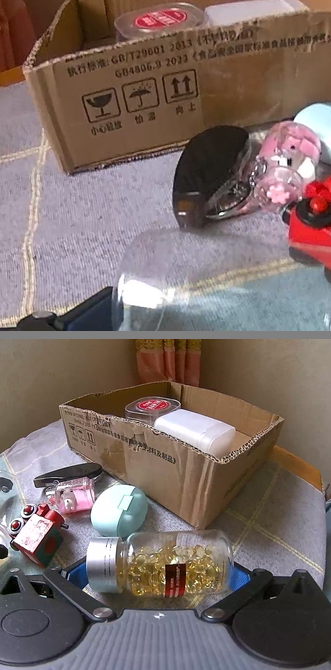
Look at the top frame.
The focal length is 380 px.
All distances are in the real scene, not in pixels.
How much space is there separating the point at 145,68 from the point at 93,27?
24.6cm

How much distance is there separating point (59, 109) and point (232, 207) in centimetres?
11.6

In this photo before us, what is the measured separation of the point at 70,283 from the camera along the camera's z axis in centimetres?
17.9

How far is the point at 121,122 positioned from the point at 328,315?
0.166 m

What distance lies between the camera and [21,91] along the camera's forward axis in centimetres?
37.1

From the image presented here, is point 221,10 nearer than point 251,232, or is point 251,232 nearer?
point 251,232

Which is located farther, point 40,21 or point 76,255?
point 40,21

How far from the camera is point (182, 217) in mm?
177

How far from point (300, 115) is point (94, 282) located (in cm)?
15.9

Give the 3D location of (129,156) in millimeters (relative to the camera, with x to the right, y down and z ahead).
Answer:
(-24, -6, 247)

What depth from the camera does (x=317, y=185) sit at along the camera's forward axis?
6.58 inches

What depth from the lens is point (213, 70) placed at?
0.728ft

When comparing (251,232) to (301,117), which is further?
(301,117)

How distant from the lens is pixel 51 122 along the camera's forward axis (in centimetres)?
22.2

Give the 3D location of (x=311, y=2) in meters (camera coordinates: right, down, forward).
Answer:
(0.140, -0.172, 0.346)

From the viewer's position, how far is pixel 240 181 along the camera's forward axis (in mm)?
190

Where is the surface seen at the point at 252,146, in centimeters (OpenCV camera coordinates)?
(5.3, -1.2, 22.7)

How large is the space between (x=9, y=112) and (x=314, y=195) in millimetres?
285

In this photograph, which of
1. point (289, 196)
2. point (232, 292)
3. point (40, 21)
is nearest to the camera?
point (232, 292)

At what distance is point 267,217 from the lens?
191 millimetres

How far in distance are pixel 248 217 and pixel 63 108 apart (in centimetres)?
12.3

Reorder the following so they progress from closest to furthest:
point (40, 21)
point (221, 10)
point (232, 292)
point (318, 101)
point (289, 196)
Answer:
point (232, 292) → point (289, 196) → point (318, 101) → point (221, 10) → point (40, 21)

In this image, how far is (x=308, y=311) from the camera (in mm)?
106
